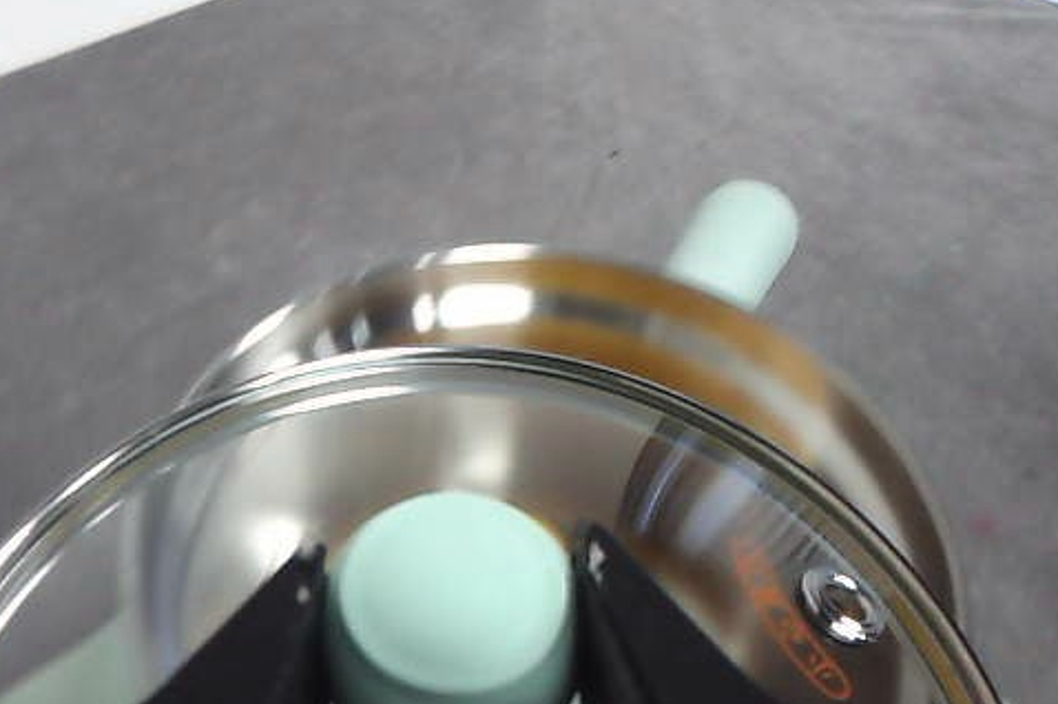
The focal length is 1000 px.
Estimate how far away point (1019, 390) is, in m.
0.418
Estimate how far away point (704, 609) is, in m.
0.163
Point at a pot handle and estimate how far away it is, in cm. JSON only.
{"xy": [733, 249], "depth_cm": 28.6}
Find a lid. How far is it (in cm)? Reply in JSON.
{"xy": [138, 558], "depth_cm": 16.1}
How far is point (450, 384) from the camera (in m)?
0.179
